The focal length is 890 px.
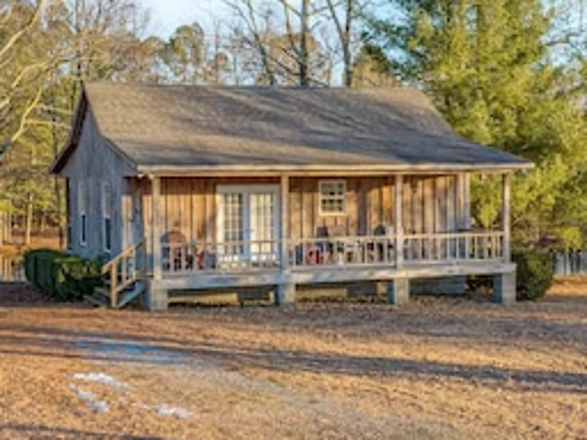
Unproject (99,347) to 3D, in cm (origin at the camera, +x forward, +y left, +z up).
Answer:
(1223, 269, -176)

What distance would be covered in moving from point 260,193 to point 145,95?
12.2ft

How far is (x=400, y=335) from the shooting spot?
45.1 ft

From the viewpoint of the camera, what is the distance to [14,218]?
52713 mm

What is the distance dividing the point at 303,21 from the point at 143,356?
20.9m

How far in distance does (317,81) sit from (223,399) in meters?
29.7

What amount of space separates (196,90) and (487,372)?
12.3 m

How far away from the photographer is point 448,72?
22506mm

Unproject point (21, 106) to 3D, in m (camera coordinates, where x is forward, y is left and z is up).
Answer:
(28.29, 8.74, 3.65)

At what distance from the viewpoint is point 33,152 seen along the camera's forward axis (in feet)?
124

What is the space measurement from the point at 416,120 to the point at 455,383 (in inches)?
472

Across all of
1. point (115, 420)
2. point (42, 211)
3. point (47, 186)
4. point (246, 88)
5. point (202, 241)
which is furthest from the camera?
point (42, 211)

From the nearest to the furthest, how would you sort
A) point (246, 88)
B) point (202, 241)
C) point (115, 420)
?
point (115, 420) → point (202, 241) → point (246, 88)

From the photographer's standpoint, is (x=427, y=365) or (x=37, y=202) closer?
(x=427, y=365)

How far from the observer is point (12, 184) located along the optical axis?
3874 cm

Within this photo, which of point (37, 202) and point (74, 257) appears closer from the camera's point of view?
point (74, 257)

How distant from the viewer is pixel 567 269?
85.8 feet

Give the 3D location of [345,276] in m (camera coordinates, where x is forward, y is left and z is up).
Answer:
(17.80, -1.03, -1.12)

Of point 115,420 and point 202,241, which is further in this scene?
point 202,241

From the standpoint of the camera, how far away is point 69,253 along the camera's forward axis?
21179 millimetres

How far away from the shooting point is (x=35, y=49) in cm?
2987

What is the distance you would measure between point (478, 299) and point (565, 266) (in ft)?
25.9

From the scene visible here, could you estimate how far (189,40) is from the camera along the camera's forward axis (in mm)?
49960
